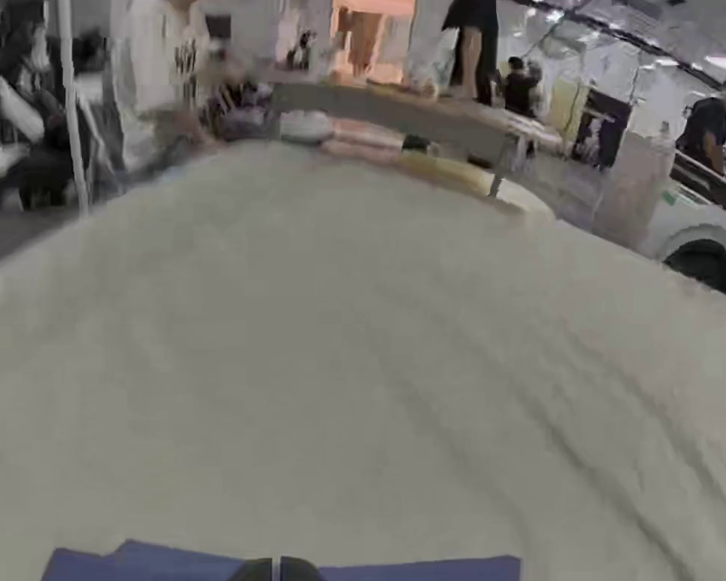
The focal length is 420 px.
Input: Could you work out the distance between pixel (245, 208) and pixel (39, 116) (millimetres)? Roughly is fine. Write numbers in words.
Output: Two thousand ninety-eight millimetres
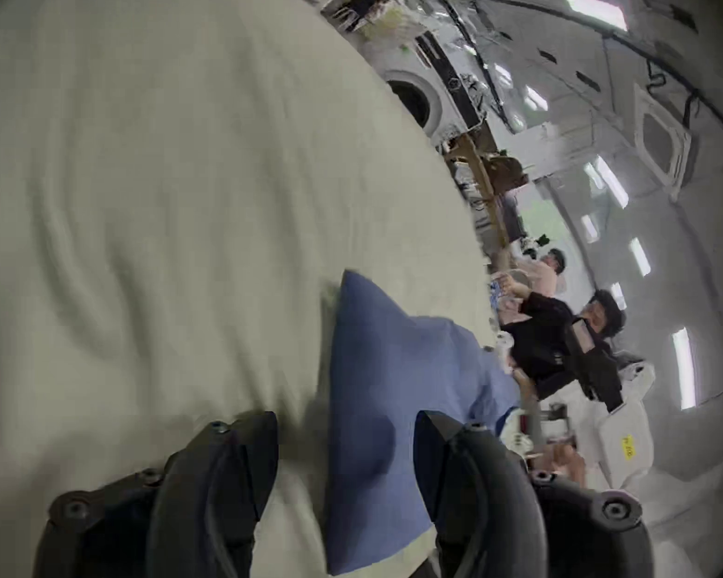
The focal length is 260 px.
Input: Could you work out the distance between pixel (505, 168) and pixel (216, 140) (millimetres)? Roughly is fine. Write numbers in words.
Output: One thousand eight hundred four millimetres
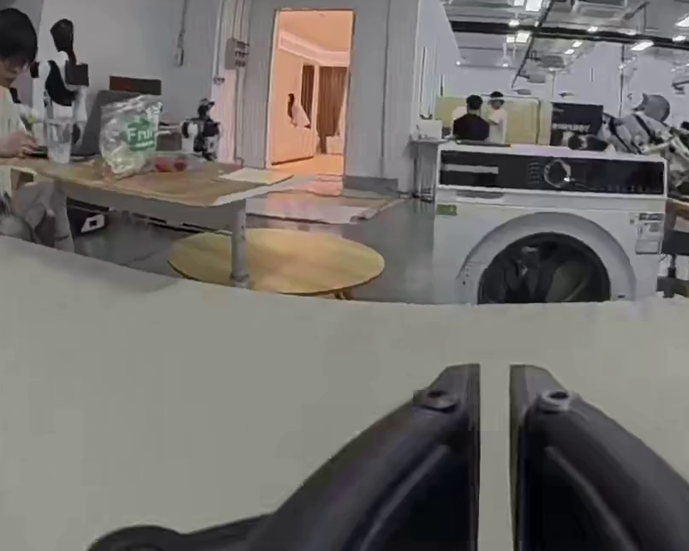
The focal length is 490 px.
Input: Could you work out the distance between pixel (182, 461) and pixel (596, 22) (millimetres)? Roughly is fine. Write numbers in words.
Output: Eight thousand three hundred eighty-five millimetres
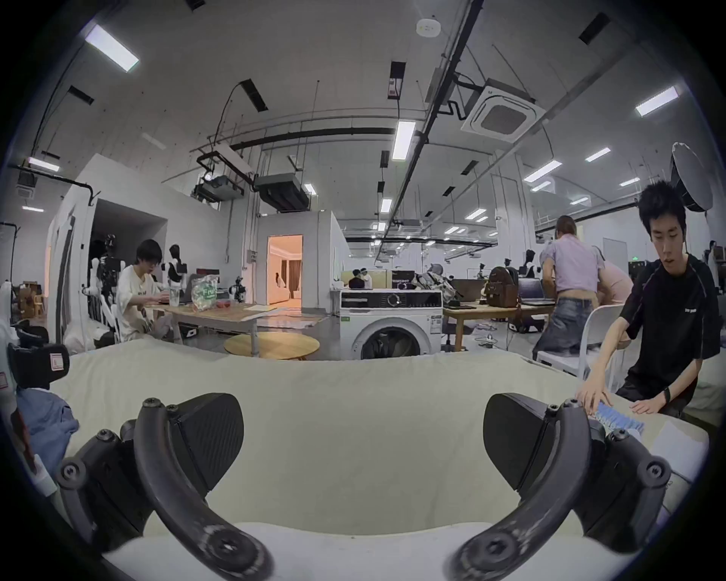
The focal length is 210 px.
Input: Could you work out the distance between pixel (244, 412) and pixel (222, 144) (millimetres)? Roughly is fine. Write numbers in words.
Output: Four thousand four hundred twenty-one millimetres
